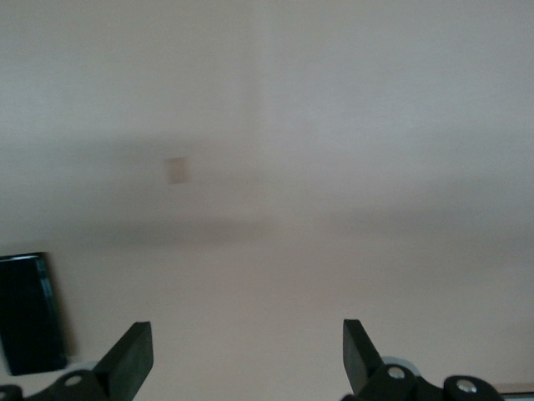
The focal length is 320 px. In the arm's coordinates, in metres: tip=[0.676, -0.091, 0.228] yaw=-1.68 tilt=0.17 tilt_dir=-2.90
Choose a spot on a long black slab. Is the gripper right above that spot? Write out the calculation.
Long black slab: pixel (29, 313)
Spot straight below the gripper: (249, 207)
Offset right in the picture ≈ -0.275 m
Offset up in the picture ≈ -0.124 m
Picture right, in the arm's axes = (cos(yaw), sin(yaw)) = (cos(-1.68), sin(-1.68)) = (-0.109, -0.994)
Picture up, in the arm's axes = (-sin(yaw), cos(yaw)) = (0.994, -0.109)
Move = offset right × picture right + offset up × picture up = -0.275 × (-0.109, -0.994) + (-0.124) × (0.994, -0.109) = (-0.093, 0.287) m
New position = tip + move = (0.676, -0.091) + (-0.093, 0.287) = (0.583, 0.196) m
Length of the move = √((-0.093)² + 0.287²) = 0.302 m
Lined up (within 0.02 m)? 0.302 ≥ 0.02, so no
